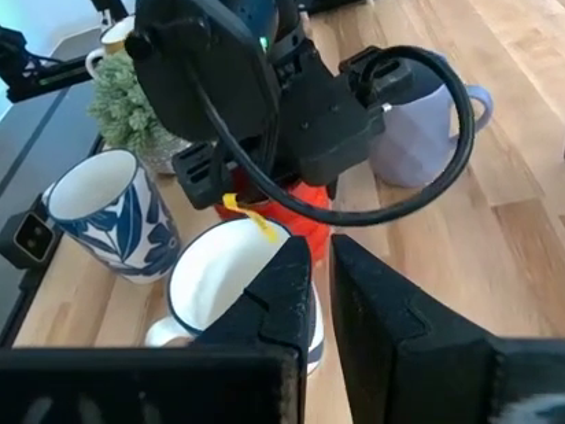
[request] Taking the blue-grey mug at (141, 240) as the reference, is the handle at (166, 330) closer or farther from the camera's point of view?
[reply] closer
[request] Is the blue-grey mug at (141, 240) over 5.6 centimetres wide?
[reply] yes
[request] To put the handle at (166, 330) at the blue-grey mug at (141, 240), which way in the frame must it move? Answer with up or down.
[reply] up
